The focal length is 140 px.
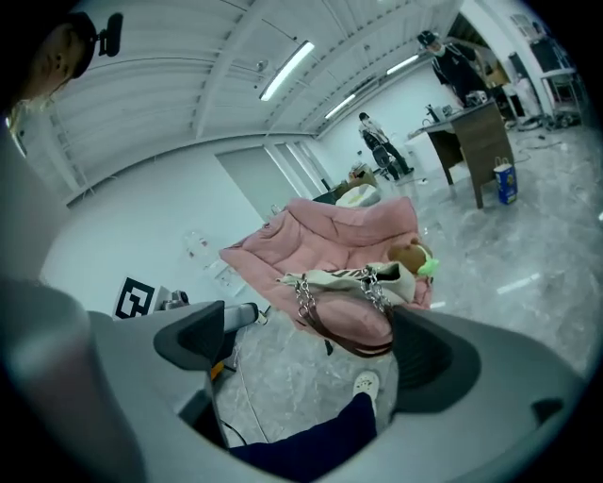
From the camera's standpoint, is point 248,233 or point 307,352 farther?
point 248,233

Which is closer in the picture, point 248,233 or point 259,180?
point 248,233

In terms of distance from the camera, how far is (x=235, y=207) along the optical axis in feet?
6.998

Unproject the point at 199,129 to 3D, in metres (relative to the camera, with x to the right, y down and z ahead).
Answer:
(-1.590, -1.674, 1.572)

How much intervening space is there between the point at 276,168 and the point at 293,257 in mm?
3186

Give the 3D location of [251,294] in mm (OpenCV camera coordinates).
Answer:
(-610, 660, 1559)

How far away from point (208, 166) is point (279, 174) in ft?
5.490

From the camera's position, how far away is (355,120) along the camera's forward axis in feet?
12.595

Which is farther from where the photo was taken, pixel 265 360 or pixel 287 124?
pixel 287 124

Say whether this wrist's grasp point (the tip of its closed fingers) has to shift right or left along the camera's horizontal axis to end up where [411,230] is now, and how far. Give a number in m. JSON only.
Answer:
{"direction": "right", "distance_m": 0.451}

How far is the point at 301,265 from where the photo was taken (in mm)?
716

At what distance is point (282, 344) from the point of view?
3.340 ft

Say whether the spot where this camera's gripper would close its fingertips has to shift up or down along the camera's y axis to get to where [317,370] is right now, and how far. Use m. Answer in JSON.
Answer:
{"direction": "down", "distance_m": 0.733}

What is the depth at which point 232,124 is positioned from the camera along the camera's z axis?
88.52 inches

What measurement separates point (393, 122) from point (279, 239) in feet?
17.910

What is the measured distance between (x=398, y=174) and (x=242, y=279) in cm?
353.9

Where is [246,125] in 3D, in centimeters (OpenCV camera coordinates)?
(-126.4, -252.5, 257.3)

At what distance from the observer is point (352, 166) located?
11.812 feet

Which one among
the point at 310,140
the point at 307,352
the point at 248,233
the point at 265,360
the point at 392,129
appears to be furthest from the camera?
the point at 310,140

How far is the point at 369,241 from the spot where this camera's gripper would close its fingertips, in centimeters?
62.8

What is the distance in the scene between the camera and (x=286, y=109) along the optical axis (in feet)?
8.434

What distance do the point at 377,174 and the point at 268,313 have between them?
4998mm

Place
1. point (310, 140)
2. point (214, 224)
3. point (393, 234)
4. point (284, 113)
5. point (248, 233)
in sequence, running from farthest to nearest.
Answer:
point (310, 140)
point (284, 113)
point (248, 233)
point (214, 224)
point (393, 234)

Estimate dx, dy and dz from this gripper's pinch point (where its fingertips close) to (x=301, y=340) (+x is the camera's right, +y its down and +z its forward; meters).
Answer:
(0.000, 0.721, 0.847)

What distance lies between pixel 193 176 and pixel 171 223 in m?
0.816

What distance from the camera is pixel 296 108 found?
2932 millimetres

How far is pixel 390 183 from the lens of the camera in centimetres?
274.4
